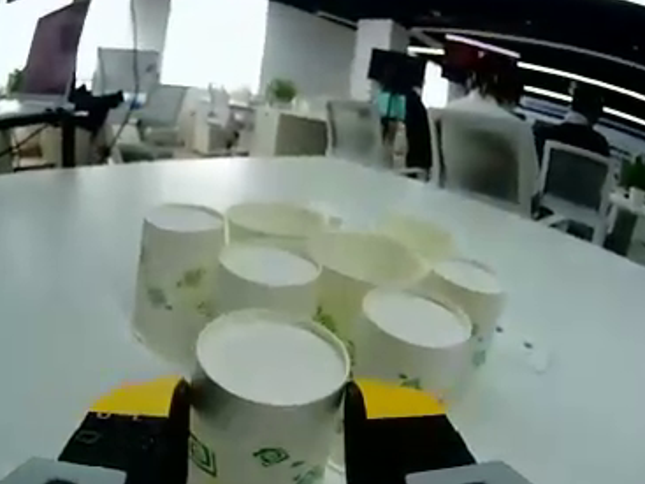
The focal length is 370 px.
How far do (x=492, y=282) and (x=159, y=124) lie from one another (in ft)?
9.207

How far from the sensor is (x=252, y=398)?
92 mm

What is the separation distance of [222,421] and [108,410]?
32 mm

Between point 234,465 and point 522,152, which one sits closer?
point 234,465

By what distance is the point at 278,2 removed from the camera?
4845 millimetres

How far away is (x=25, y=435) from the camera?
13.1 cm

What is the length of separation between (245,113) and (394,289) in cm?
457.6

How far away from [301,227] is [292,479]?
0.180m

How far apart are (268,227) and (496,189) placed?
122.5cm

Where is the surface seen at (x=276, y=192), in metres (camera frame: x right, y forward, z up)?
(-0.082, 0.665, 0.089)

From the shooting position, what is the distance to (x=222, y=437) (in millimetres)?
96

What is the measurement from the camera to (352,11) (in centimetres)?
516.8

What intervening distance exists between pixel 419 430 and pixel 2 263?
376 mm

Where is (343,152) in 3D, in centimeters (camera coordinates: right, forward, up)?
(12.9, 211.3, 51.5)

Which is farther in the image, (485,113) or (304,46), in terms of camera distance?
(304,46)

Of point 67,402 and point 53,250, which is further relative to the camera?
point 53,250

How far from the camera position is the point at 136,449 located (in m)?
0.065

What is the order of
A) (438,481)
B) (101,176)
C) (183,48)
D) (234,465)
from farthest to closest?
(183,48), (101,176), (234,465), (438,481)

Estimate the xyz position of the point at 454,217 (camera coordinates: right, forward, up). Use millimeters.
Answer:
(263, 708, 45)

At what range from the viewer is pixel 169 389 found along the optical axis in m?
0.095

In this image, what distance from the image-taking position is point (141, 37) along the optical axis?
3861 mm

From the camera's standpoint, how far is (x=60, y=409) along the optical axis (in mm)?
158

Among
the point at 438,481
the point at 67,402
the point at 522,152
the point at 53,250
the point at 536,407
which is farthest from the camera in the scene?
the point at 522,152
